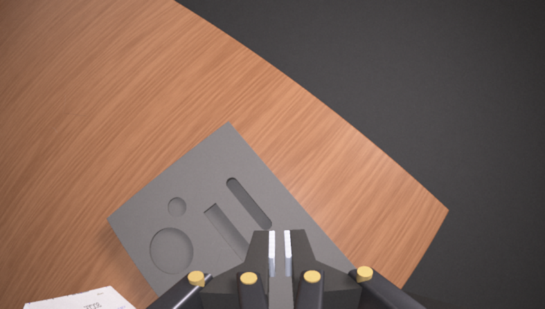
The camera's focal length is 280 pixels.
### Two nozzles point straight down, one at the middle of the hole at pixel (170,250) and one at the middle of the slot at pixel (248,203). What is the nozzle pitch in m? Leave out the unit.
0.083

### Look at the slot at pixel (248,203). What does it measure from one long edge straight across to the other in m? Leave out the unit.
0.011

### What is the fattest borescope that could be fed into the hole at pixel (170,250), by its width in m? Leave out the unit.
0.043

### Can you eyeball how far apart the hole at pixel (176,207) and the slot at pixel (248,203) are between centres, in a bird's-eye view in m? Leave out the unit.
0.066

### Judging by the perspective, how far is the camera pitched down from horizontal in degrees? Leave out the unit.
73

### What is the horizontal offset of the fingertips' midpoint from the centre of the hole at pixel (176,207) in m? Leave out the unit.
0.088

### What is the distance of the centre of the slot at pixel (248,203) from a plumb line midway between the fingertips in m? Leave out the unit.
0.037

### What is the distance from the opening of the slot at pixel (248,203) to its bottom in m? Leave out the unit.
0.009

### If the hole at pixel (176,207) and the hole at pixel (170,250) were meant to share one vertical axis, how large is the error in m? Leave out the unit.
0.040

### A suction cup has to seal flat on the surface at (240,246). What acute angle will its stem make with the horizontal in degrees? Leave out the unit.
90

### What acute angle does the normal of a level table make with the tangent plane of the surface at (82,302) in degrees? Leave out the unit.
0

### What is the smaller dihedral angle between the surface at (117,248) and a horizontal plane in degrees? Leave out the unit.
0

